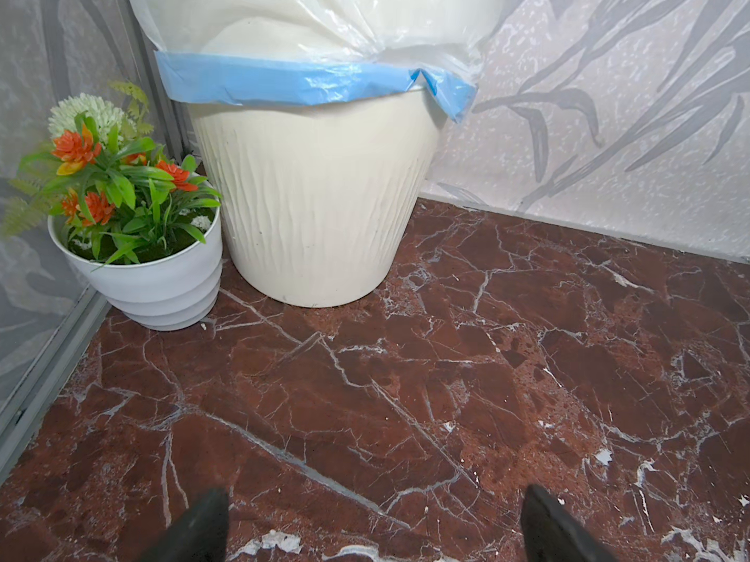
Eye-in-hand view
Input: Sideways adjustment for the white flower pot at (164,292)?
(1) left by 7.2 inches
(2) right by 7.2 inches
Output: (1)
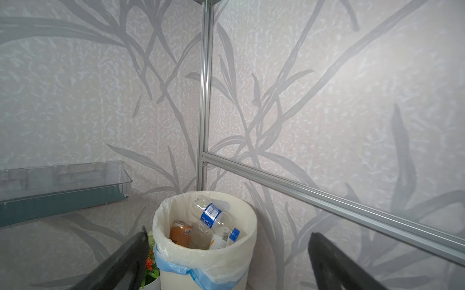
Input: Sideways adjustment for the bin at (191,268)?
(1) right by 2.6 inches
(2) left by 2.6 inches
Output: (2)
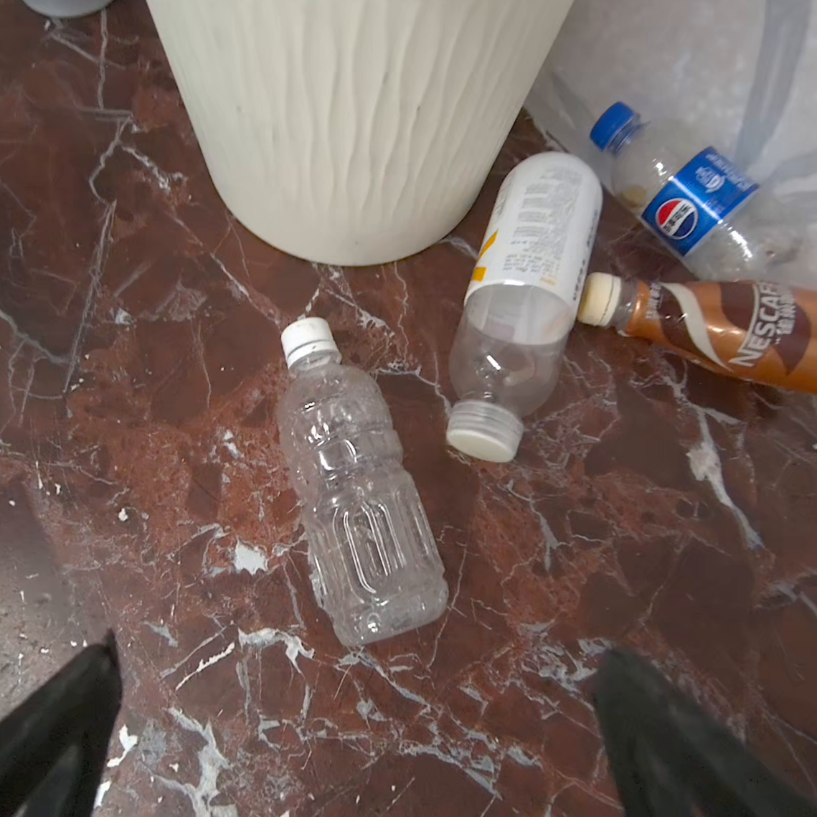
Input: Sideways adjustment for the blue-labelled bottle at (730,230)?
(1) left by 10.0 inches
(2) right by 10.0 inches
Output: (2)
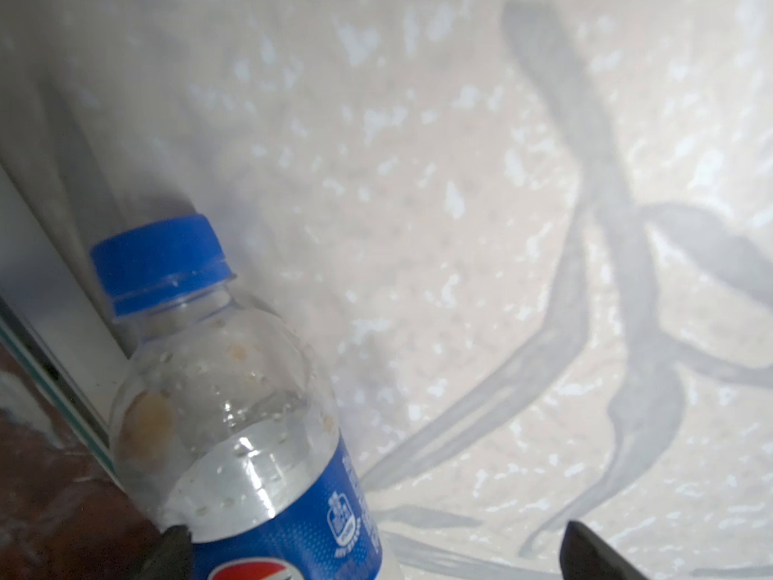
Input: Sideways adjustment for the bottle?
(1) right by 1.4 inches
(2) left by 1.4 inches
Output: (2)
